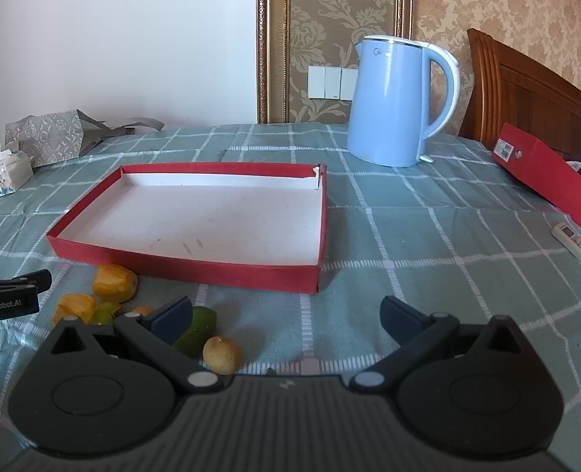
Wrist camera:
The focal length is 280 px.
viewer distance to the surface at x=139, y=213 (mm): 335
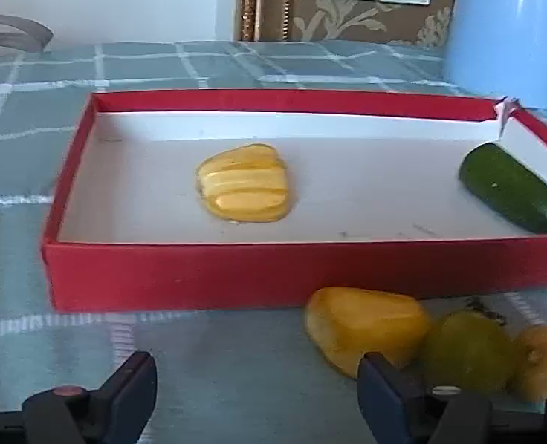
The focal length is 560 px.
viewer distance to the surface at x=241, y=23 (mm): 724
